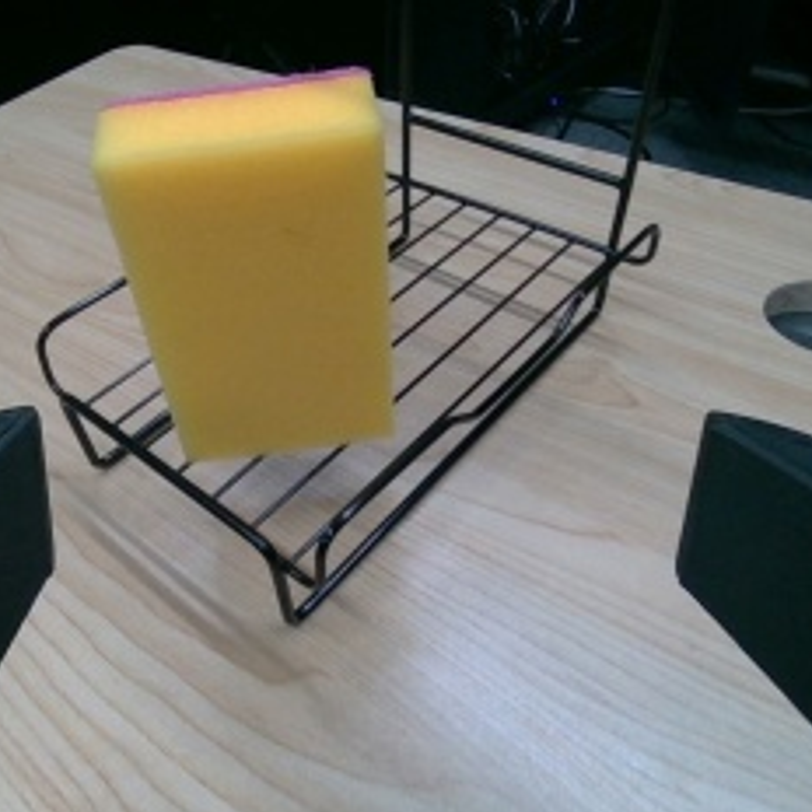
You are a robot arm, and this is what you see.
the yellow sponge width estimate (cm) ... 6.6
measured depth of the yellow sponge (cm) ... 17.8
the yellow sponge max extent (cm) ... 10.8
